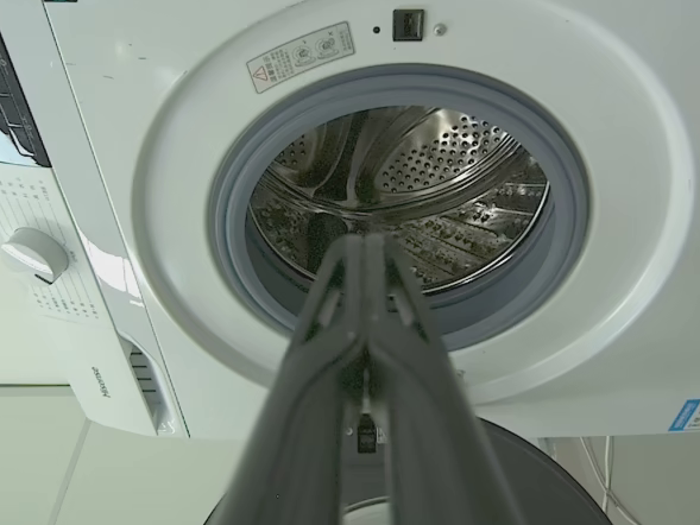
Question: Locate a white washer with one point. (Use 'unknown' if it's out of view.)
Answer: (670,190)

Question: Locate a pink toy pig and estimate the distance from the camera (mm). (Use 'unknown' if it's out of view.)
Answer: unknown

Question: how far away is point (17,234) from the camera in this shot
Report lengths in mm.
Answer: About 520 mm.

